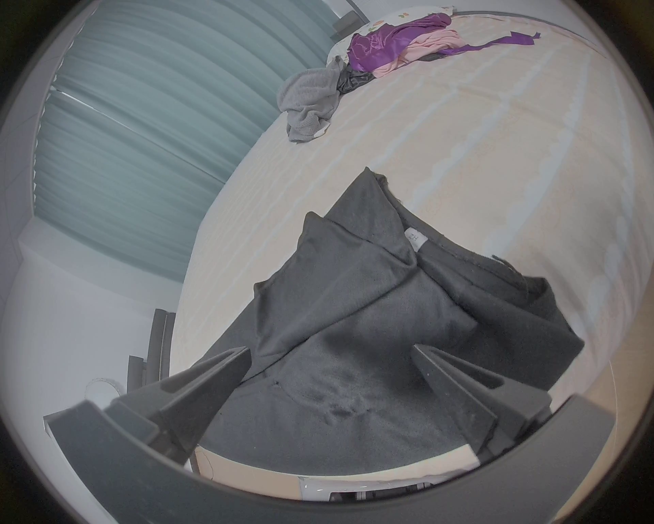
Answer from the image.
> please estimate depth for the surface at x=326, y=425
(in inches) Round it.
4 in or so.
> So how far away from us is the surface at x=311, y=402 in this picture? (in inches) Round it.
4 in or so.
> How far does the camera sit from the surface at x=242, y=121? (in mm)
That's 1048 mm.
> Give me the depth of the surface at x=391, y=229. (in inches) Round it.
Somewhere near 5 in.
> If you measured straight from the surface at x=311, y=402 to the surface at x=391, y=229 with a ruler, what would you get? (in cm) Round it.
Around 14 cm.
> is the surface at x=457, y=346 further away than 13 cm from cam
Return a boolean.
false
